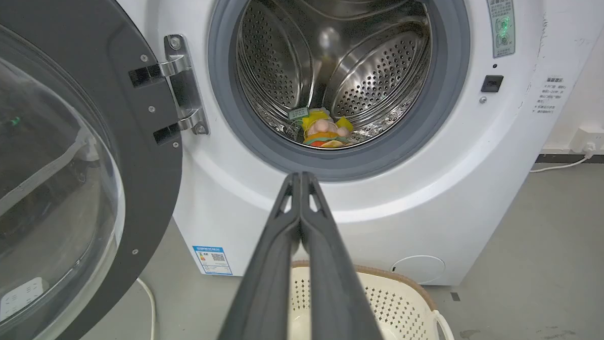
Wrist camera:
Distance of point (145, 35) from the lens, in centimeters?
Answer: 30 cm, roughly.
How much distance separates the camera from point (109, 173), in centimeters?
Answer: I'd say 28 cm.
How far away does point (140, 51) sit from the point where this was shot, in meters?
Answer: Somewhere near 0.27 m.
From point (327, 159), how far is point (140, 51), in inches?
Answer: Estimated: 12 in.
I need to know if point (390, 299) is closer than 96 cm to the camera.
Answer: Yes
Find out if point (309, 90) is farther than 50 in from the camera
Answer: No
